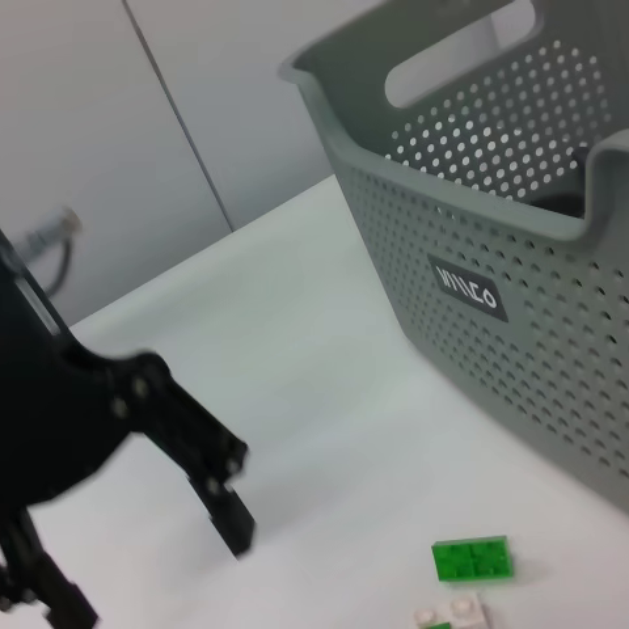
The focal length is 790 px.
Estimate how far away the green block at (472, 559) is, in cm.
34.2
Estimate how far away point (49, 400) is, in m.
0.313
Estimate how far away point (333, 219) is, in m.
0.730
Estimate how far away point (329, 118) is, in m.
0.416
